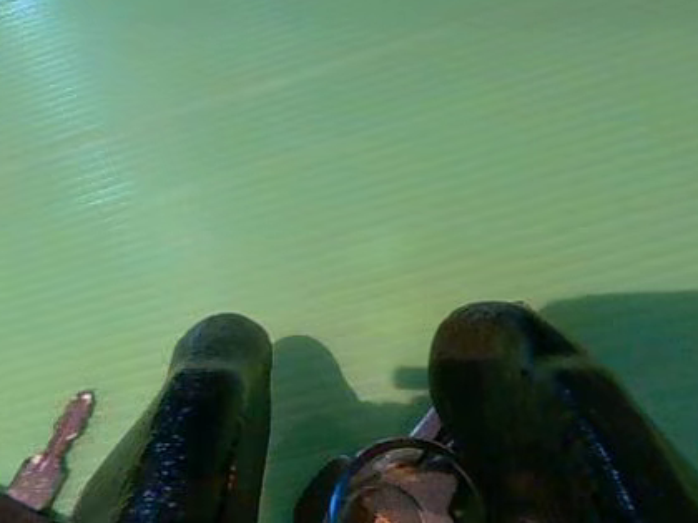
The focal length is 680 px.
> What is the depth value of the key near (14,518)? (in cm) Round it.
10
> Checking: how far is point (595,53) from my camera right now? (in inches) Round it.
6
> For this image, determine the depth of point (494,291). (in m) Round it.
0.12
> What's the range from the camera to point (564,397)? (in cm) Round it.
7
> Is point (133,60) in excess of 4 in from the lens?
yes
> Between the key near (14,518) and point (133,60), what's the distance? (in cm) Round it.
11
